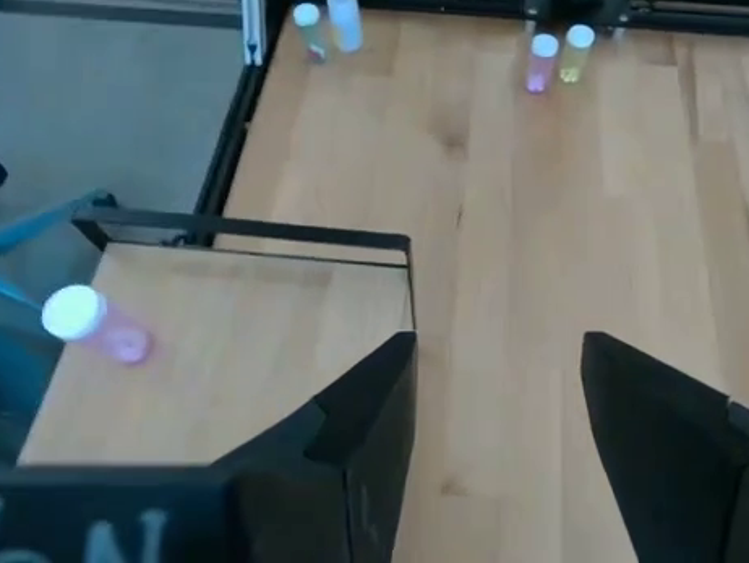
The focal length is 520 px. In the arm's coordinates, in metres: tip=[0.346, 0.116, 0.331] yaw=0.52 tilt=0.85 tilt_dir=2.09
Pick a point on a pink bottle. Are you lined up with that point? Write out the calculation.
Pink bottle: at (81, 318)
Spot straight below the gripper: (456, 493)
Error right in the image ≈ -0.186 m
Error up in the image ≈ 0.061 m
Image right, in the arm's axes = (cos(yaw), sin(yaw)) = (cos(0.52), sin(0.52)) = (0.868, 0.497)
Image up, in the arm's axes = (-sin(yaw), cos(yaw)) = (-0.497, 0.868)
Move = error right × image right + error up × image up = -0.186 × (0.868, 0.497) + 0.061 × (-0.497, 0.868) = (-0.192, -0.039) m
Target = tip + move = (0.346, 0.116) + (-0.192, -0.039) = (0.154, 0.077) m
Length of the move = √((-0.192)² + (-0.039)²) = 0.196 m
Lined up (within 0.02 m)? 0.196 ≥ 0.02, so no
